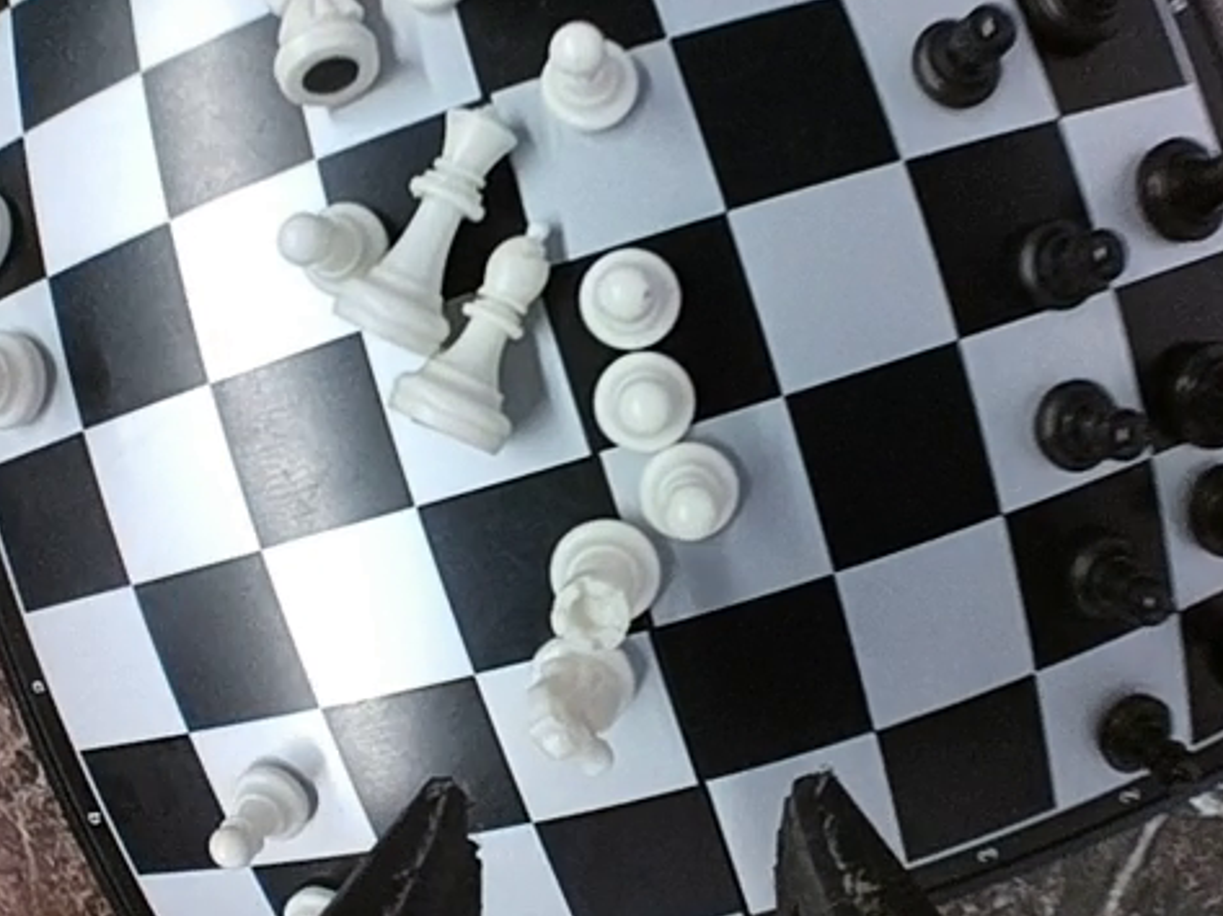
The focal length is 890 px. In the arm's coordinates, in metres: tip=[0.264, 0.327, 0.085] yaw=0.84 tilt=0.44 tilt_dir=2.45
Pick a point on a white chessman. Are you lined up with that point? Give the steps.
White chessman: at (451, 394)
Where the gripper would land: (635, 684)
Offset right in the image ≈ -0.026 m
Offset up in the image ≈ 0.048 m
Image right, in the arm's axes = (cos(yaw), sin(yaw)) = (cos(0.84), sin(0.84)) = (0.667, 0.745)
Image up, in the arm's axes = (-sin(yaw), cos(yaw)) = (-0.745, 0.667)
Move = offset right × image right + offset up × image up = -0.026 × (0.667, 0.745) + 0.048 × (-0.745, 0.667) = (-0.053, 0.013) m
Target = tip + move = (0.264, 0.327) + (-0.053, 0.013) = (0.211, 0.340) m
Distance to move = √((-0.053)² + 0.013²) = 0.055 m
Lined up (within 0.02 m)? 0.055 ≥ 0.02, so no
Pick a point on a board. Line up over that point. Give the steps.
Board: at (239, 567)
Where the gripper would land: (635, 684)
Offset right in the image ≈ -0.072 m
Offset up in the image ≈ 0.016 m
Image right, in the arm's axes = (cos(yaw), sin(yaw)) = (cos(0.84), sin(0.84)) = (0.667, 0.745)
Image up, in the arm's axes = (-sin(yaw), cos(yaw)) = (-0.745, 0.667)
Move = offset right × image right + offset up × image up = -0.072 × (0.667, 0.745) + 0.016 × (-0.745, 0.667) = (-0.060, -0.043) m
Target = tip + move = (0.264, 0.327) + (-0.060, -0.043) = (0.204, 0.284) m
Distance to move = √((-0.060)² + (-0.043)²) = 0.074 m
Lined up already (within 0.02 m)? 0.074 ≥ 0.02, so no
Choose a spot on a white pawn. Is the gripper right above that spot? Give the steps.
White pawn: at (588, 81)
Where the gripper would land: (635, 684)
Offset right in the image ≈ -0.006 m
Offset up in the image ≈ 0.097 m
Image right, in the arm's axes = (cos(yaw), sin(yaw)) = (cos(0.84), sin(0.84)) = (0.667, 0.745)
Image up, in the arm's axes = (-sin(yaw), cos(yaw)) = (-0.745, 0.667)
Move = offset right × image right + offset up × image up = -0.006 × (0.667, 0.745) + 0.097 × (-0.745, 0.667) = (-0.076, 0.060) m
Target = tip + move = (0.264, 0.327) + (-0.076, 0.060) = (0.188, 0.387) m
Distance to move = √((-0.076)² + 0.060²) = 0.097 m
Lined up (within 0.02 m)? 0.097 ≥ 0.02, so no
